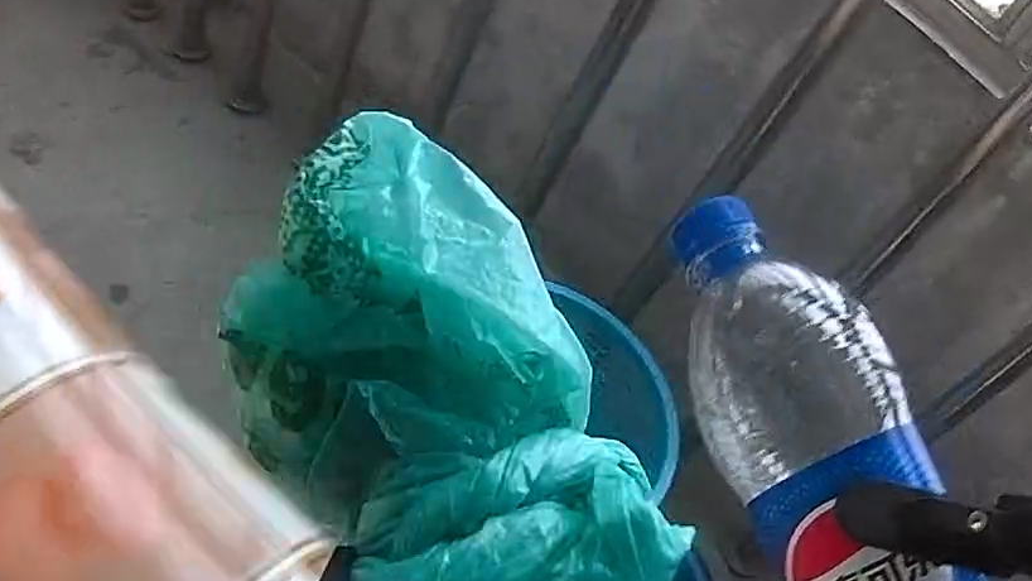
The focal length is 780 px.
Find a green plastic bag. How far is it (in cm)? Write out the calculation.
Position in the image: (408, 371)
Edges: (355, 579), (637, 463)
Span in the image = sqrt((637 - 355)**2 + (579 - 463)**2) = 305 px
Actual span ~ 4.4 cm
Depth = focal length * actual span / span in the image = 780 * 4.4 / 305 = 11.3 cm
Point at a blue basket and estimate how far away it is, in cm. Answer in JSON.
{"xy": [632, 394], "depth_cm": 72.2}
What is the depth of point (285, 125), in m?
1.013
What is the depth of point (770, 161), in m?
0.766
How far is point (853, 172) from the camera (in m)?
0.719
